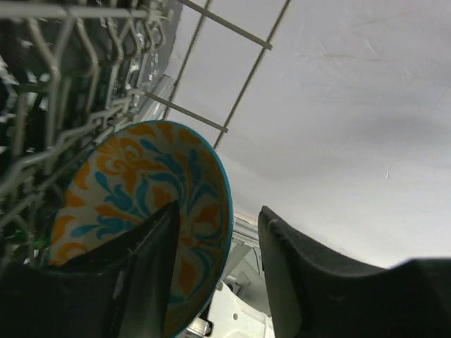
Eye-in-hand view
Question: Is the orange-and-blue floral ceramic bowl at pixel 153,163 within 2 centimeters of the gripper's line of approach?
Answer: no

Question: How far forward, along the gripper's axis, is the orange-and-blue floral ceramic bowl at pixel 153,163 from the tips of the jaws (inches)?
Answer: I'd say 0.8 inches.

